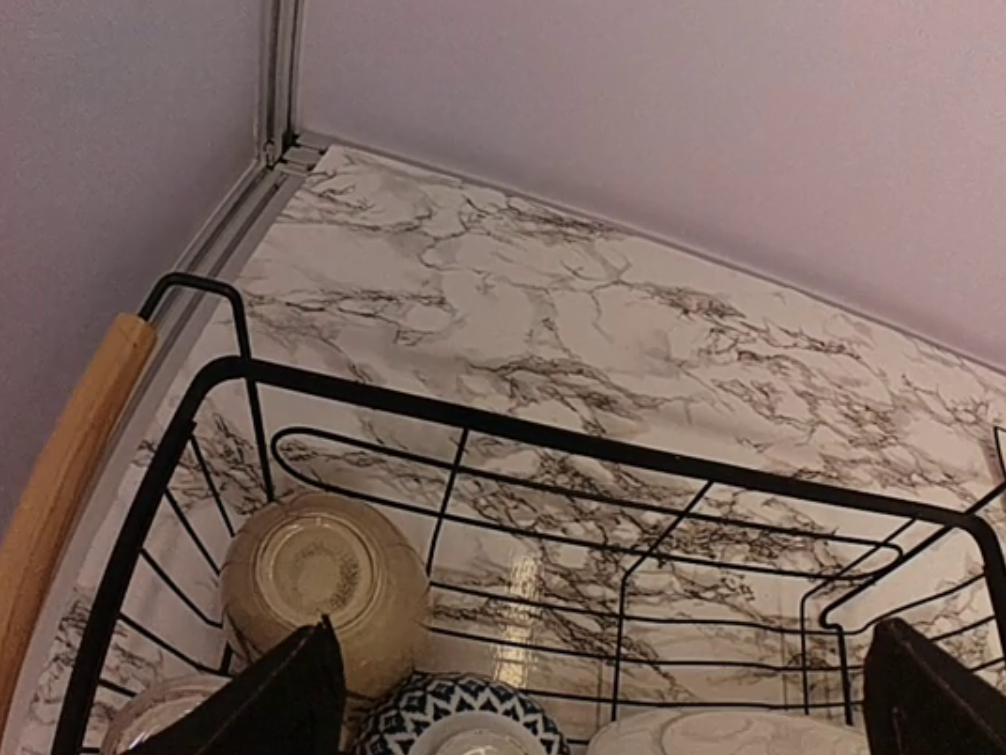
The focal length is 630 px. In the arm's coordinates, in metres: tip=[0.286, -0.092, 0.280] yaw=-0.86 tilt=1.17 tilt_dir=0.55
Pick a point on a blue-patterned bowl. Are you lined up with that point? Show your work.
Blue-patterned bowl: at (443, 724)
Where the gripper would land if it went straight down: (448, 739)
Gap right in the picture ≈ -0.002 m
Gap up in the picture ≈ 0.007 m
Picture right, in the arm's axes = (cos(yaw), sin(yaw)) = (cos(-0.86), sin(-0.86)) = (0.652, -0.758)
Picture up, in the arm's axes = (-sin(yaw), cos(yaw)) = (0.758, 0.652)
Move = gap right × picture right + gap up × picture up = -0.002 × (0.652, -0.758) + 0.007 × (0.758, 0.652) = (0.004, 0.006) m
Goal = tip + move = (0.286, -0.092) + (0.004, 0.006) = (0.290, -0.086) m
Length of the move = √(0.004² + 0.006²) = 0.007 m
Lined up (within 0.02 m)? 0.007 < 0.02, so yes
